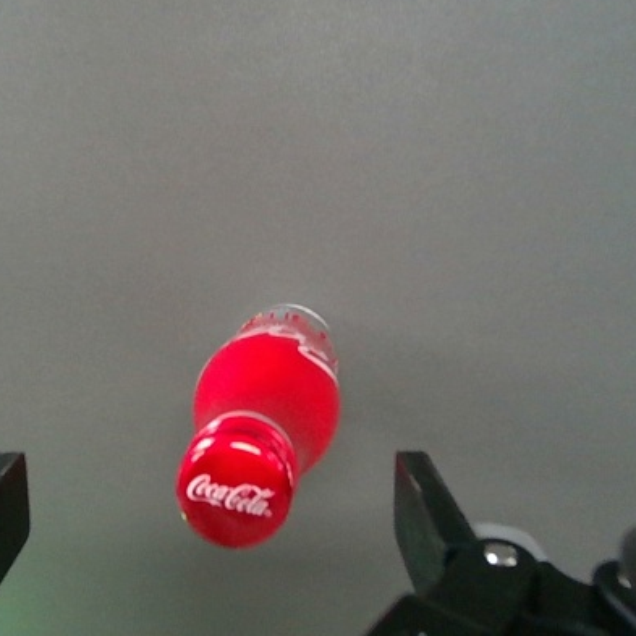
The forward distance from the fingertips along the gripper's axis to the bottle is 0.03 metres.
The bottle is positioned to the gripper's right.
